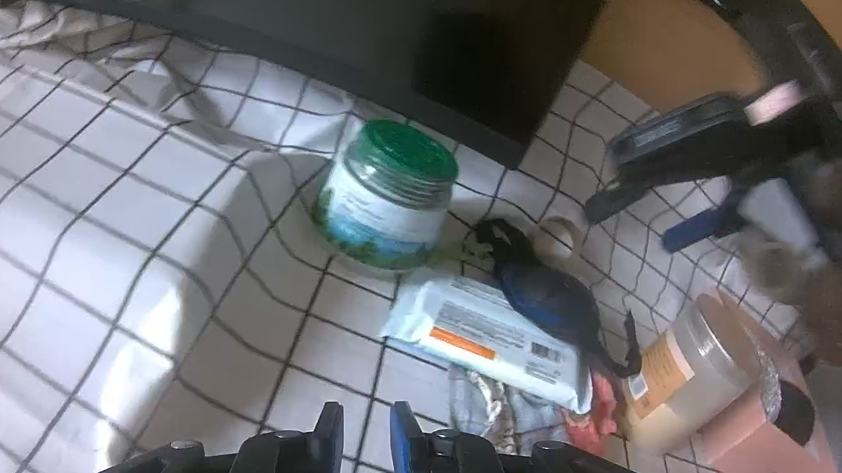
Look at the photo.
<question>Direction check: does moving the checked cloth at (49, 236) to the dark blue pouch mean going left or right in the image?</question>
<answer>right</answer>
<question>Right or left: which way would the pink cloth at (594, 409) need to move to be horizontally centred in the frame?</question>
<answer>left</answer>
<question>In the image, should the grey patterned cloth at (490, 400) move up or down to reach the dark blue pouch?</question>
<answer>up</answer>
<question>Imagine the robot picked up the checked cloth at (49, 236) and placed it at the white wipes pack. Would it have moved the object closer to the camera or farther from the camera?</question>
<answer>farther</answer>
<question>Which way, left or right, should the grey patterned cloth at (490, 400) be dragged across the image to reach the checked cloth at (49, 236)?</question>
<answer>left</answer>
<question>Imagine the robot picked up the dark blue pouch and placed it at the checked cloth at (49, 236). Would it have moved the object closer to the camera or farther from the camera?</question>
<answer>closer</answer>
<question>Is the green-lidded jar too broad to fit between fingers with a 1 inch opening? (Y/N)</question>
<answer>Y</answer>
